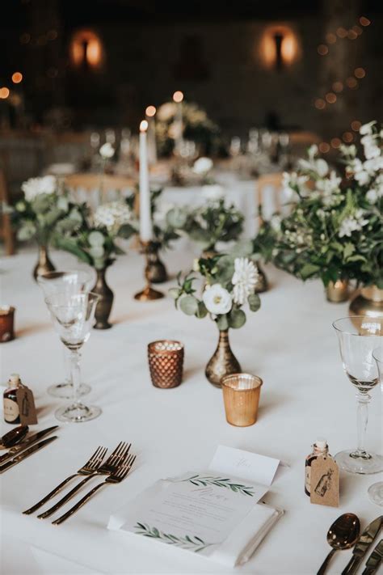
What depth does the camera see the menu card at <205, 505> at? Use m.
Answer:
The menu card at <205, 505> sits about 1.261 metres away.
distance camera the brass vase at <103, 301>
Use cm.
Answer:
Maybe 187.6 centimetres.
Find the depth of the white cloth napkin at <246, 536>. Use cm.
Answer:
It's 120.5 centimetres away.
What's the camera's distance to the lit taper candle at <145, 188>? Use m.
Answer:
1.968 metres from the camera.
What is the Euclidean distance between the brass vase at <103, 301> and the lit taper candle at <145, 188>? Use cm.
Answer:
That's roughly 24.0 centimetres.
